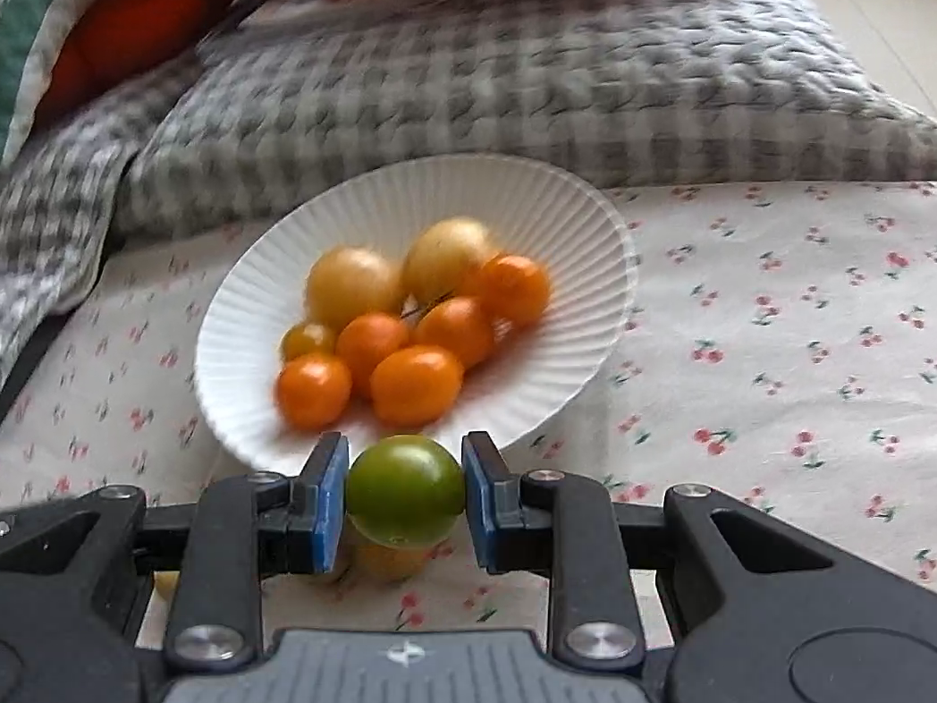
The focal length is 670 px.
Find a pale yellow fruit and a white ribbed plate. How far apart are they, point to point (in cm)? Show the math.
Pale yellow fruit: at (460, 245), depth ≈ 31.4 cm
White ribbed plate: at (540, 213), depth ≈ 33.5 cm
Gap in the image plane ≈ 4.7 cm
Depth gap = 33.5 − 31.4 = 2.1 cm
Distance = √(gap in the image plane² + depth gap²) = √(4.7² + 2.1²) = 5.1 cm
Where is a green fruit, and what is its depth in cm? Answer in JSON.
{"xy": [406, 483], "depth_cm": 12.9}
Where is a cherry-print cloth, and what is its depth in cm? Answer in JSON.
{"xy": [898, 366], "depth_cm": 24.2}
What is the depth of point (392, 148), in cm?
41.3
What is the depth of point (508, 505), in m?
0.102
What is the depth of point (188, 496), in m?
0.311
